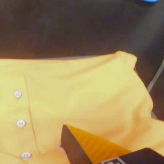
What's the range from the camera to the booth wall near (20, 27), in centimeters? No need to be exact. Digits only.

42

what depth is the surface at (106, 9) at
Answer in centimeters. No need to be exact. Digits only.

48

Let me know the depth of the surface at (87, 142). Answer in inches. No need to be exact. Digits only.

5

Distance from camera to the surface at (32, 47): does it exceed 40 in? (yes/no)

no

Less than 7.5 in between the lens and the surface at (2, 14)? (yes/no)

no

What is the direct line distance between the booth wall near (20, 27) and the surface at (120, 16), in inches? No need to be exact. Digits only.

14

